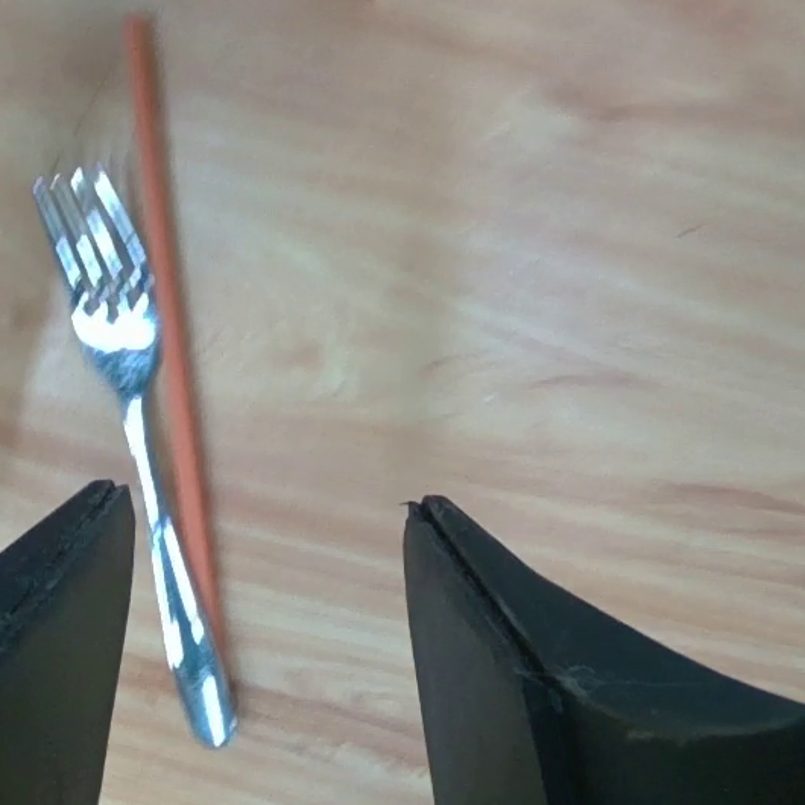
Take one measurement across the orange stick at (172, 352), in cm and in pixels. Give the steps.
Real size ≈ 15.9 cm
Opposite edges: (132, 16), (202, 604)
Apparent size = √((202 - 132)² + (604 - 16)²) = 592 px
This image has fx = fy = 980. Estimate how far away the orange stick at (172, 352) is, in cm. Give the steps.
Depth = focal length · real size / apparent size = 980 · 15.9 / 592 = 26.3 cm
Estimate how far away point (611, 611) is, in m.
0.269
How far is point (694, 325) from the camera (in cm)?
24.4
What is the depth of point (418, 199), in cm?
24.2
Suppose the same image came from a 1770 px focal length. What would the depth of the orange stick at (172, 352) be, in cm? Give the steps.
Depth = focal length · real size / apparent size = 1770 · 15.9 / 592 = 47.5 cm
